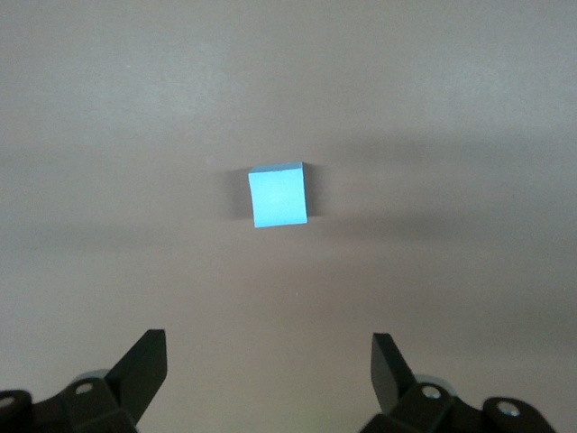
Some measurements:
Tell me the distance between the camera and the surface at (59, 347). Give it in centimeters.
Answer: 49.9
100 cm: is the surface at (106, 258) farther than that from the camera? (yes/no)
Answer: no
How far from the surface at (106, 258) is the surface at (200, 294), in centimeters?
Answer: 13.3
Is the camera more than 20 cm away from the surface at (18, 299)? (yes/no)
Answer: yes
What's the distance to the surface at (350, 355) from the camera position, in centimeters?
Answer: 49.8
